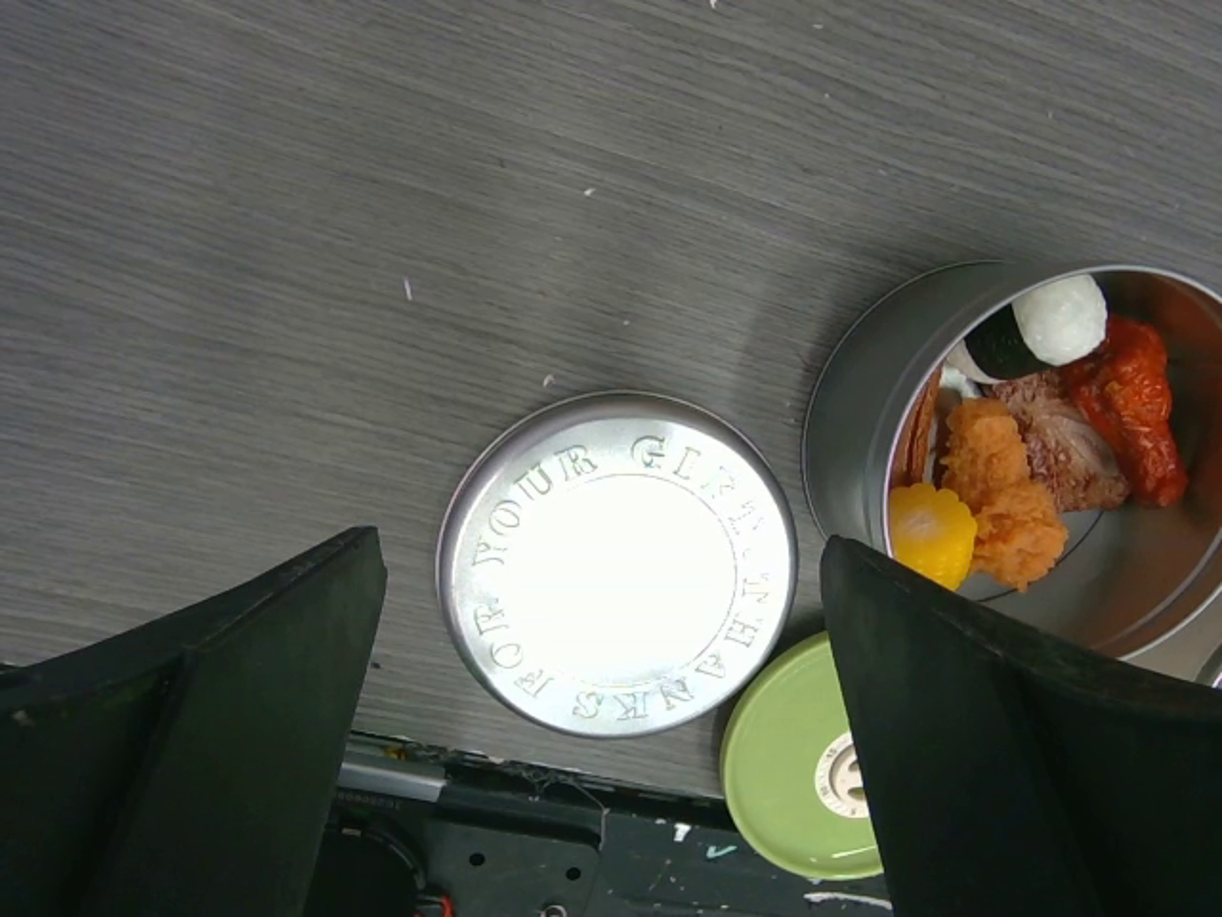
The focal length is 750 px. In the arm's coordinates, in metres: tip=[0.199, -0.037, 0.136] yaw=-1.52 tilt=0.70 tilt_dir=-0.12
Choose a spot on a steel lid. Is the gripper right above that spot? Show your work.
Steel lid: pixel (617, 554)
Spot straight below the gripper: (557, 450)
Offset right in the picture ~ 0.022 m
Offset up in the picture ~ -0.038 m
Picture right, in the arm's axes = (cos(yaw), sin(yaw)) = (cos(-1.52), sin(-1.52)) = (0.051, -0.999)
Picture up, in the arm's axes = (-sin(yaw), cos(yaw)) = (0.999, 0.051)
Move = offset right * picture right + offset up * picture up = 0.022 * (0.051, -0.999) + (-0.038) * (0.999, 0.051) = (-0.037, -0.024) m
Target = tip + move = (0.199, -0.037) + (-0.037, -0.024) = (0.162, -0.061) m
Length of the move = sqrt((-0.037)**2 + (-0.024)**2) = 0.044 m
Lined up (within 0.02 m)? 0.044 >= 0.02, so no
